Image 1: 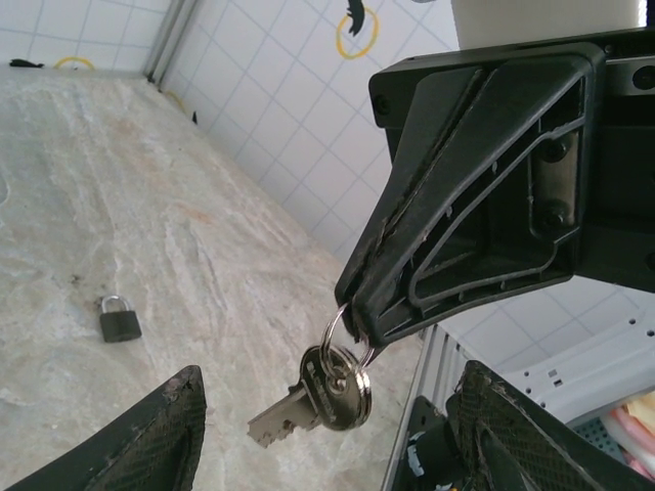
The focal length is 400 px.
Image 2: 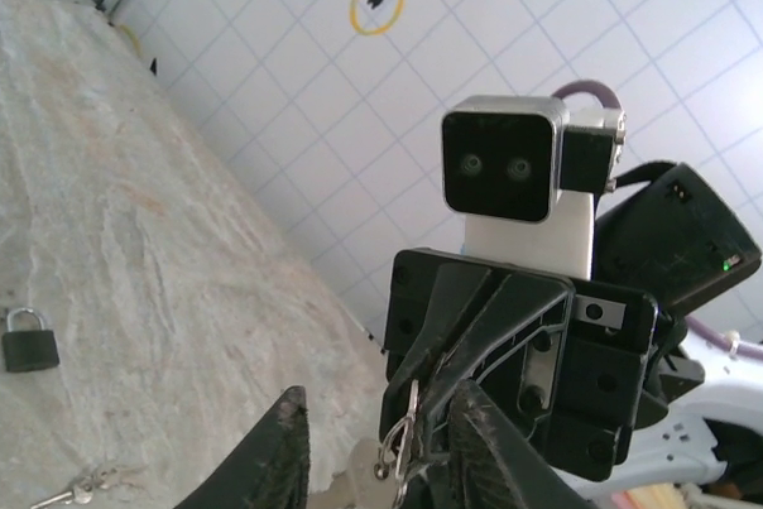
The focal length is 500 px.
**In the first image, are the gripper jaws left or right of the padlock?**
right

